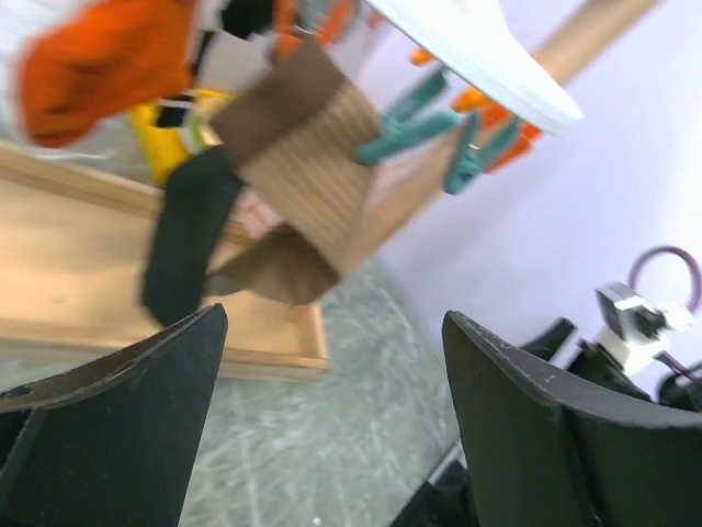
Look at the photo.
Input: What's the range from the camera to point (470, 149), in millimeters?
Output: Looks like 257 mm.
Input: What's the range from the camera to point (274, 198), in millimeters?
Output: Looks like 235 mm.
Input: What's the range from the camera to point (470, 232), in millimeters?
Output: Looks like 833 mm.
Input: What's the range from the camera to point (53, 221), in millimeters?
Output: Looks like 513 mm.
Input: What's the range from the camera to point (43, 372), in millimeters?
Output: Looks like 428 mm.
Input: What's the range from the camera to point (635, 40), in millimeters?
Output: Looks like 627 mm.
